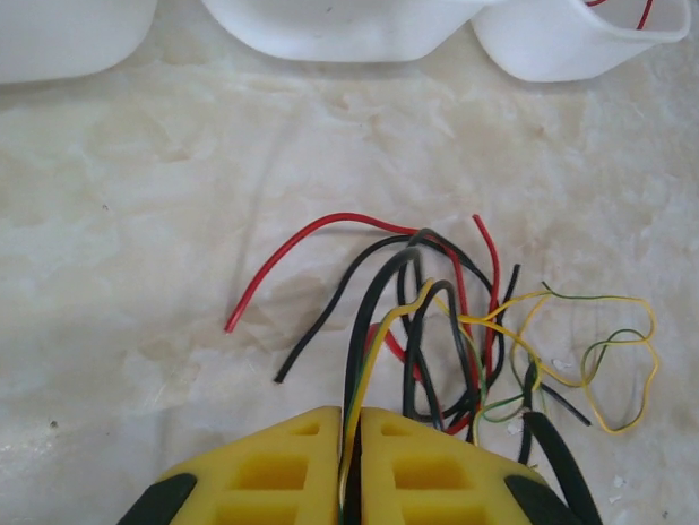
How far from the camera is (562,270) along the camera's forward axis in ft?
0.889

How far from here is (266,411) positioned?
0.544ft

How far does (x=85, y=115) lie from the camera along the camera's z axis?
164mm

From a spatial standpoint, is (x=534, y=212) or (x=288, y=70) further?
(x=534, y=212)

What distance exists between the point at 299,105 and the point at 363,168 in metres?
0.042

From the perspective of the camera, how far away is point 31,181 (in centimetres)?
15.0

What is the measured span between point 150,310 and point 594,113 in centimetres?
34.2

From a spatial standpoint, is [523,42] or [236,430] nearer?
[236,430]

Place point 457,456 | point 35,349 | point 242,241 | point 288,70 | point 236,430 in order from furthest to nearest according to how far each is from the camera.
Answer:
point 288,70
point 242,241
point 236,430
point 35,349
point 457,456

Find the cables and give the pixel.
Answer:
(455, 307)

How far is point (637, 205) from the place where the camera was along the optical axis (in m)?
0.334

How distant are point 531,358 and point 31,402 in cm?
22.0

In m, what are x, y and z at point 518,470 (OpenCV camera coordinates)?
(0.025, 0.031, 0.066)

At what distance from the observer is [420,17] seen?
192mm

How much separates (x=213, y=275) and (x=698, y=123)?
487 millimetres

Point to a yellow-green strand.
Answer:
[382,325]

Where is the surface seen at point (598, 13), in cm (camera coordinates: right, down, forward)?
(19.1, -19.1, 34.1)

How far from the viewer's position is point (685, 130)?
0.410 m

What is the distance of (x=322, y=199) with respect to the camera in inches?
8.00

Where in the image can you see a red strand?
[284, 248]
